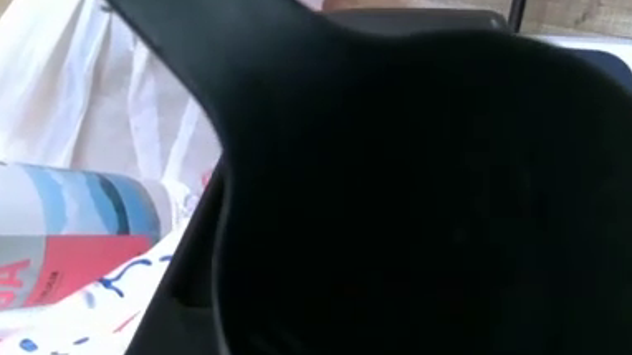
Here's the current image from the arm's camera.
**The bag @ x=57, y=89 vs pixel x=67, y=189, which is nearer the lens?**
pixel x=67, y=189

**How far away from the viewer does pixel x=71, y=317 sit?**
17.1 centimeters

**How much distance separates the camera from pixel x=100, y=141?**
29.7 centimeters

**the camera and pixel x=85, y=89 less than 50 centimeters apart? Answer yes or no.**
yes

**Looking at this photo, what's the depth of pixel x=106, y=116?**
29.7 centimeters

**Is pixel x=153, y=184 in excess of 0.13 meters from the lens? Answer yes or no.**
yes

